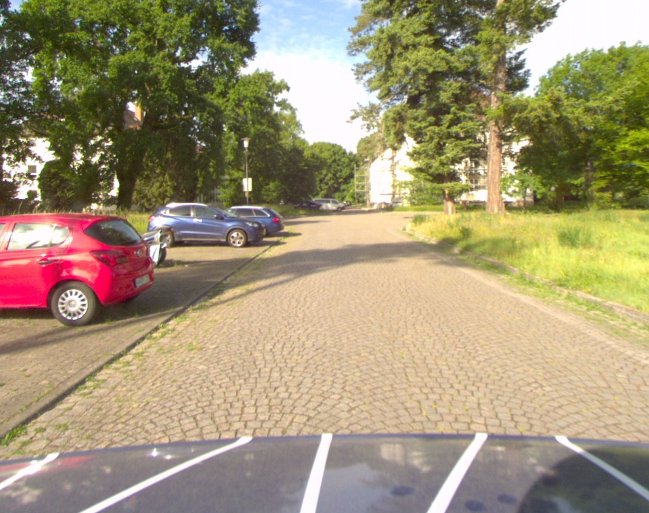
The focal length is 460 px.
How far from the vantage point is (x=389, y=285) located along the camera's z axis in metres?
8.67

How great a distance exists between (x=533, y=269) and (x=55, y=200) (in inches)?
2100

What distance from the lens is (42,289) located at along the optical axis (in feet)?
19.8

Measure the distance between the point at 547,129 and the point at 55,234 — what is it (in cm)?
2434

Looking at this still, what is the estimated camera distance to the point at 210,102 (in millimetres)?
33346

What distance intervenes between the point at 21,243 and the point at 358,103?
28415 mm

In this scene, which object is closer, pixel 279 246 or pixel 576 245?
pixel 576 245

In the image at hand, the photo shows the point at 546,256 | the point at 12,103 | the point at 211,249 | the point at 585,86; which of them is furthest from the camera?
the point at 585,86

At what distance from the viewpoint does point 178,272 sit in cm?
1137

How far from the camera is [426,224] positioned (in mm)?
23730

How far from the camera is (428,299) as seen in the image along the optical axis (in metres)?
7.54

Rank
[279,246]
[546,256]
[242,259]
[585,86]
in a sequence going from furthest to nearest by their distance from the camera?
[585,86]
[279,246]
[242,259]
[546,256]

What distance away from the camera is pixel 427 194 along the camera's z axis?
6224 cm

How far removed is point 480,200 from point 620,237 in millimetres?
50237

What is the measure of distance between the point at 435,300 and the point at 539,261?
12.6ft

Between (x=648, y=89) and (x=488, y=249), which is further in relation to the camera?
(x=648, y=89)

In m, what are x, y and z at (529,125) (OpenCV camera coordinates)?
(10.73, -6.84, 23.14)

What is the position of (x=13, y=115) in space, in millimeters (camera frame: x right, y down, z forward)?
(-17192, -7848, 24662)

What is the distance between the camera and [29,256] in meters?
6.34

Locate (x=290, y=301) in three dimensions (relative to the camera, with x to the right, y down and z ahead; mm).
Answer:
(-557, 717, 7653)

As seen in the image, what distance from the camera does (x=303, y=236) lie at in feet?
74.2

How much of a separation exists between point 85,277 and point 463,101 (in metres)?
29.7

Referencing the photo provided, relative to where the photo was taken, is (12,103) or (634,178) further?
(634,178)
